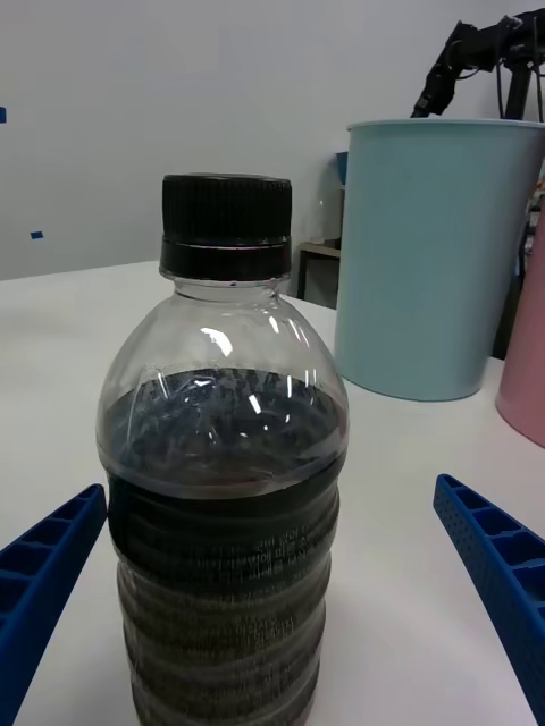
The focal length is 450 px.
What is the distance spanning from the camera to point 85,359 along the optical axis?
453 millimetres

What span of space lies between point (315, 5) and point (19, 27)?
108.7 cm

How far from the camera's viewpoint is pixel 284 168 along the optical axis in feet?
5.75

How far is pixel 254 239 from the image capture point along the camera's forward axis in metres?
0.10

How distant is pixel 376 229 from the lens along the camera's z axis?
0.36 metres

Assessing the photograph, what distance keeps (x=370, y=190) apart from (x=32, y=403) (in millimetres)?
327

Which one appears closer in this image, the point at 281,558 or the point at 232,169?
the point at 281,558

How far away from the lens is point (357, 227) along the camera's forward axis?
378 mm

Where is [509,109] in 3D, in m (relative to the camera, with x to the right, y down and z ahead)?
(0.432, -0.462, 0.789)

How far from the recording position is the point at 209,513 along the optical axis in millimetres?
98

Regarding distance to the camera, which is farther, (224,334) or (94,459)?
(94,459)

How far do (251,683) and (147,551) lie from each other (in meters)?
0.05

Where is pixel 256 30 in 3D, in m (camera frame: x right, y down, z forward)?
(-0.040, -1.132, 1.478)

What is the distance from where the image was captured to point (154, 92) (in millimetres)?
1307

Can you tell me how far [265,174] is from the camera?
66.54 inches

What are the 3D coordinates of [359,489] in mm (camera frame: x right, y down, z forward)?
(58, 78, 285)

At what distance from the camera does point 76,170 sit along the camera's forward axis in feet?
4.02

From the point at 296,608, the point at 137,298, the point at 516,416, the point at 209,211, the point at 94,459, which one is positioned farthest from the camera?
the point at 137,298

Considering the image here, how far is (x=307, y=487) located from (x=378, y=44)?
234.9cm

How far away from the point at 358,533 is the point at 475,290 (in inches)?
8.66

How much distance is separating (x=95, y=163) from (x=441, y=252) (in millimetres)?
1208

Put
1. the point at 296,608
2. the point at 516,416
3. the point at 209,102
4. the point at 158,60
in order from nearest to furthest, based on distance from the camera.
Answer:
the point at 296,608 < the point at 516,416 < the point at 158,60 < the point at 209,102

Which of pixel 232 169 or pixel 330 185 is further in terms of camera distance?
pixel 330 185
